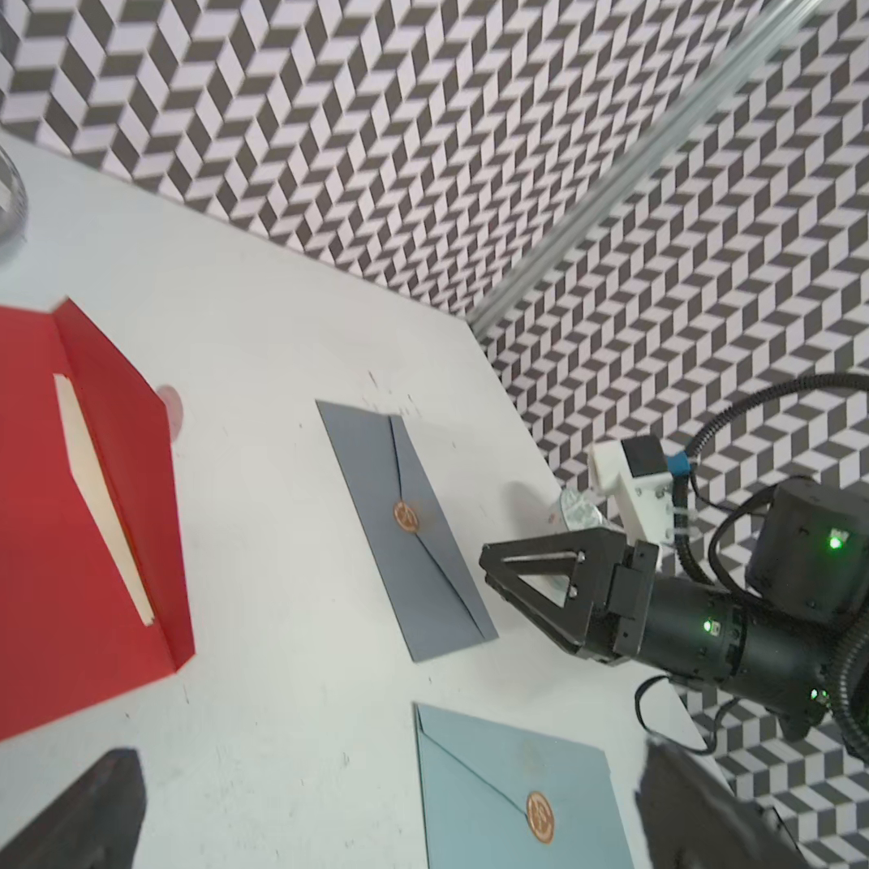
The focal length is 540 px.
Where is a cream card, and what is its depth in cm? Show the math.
Pixel: (97, 492)
Edge pixels: (54, 379), (139, 617)
Apparent size = √((139 - 54)² + (617 - 379)²) = 253 px
True size ≈ 14.6 cm
Depth = focal length · true size / apparent size = 540 · 14.6 / 253 = 31.2 cm
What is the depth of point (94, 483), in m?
0.307
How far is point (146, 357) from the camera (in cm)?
38.8
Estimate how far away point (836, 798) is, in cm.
58.8
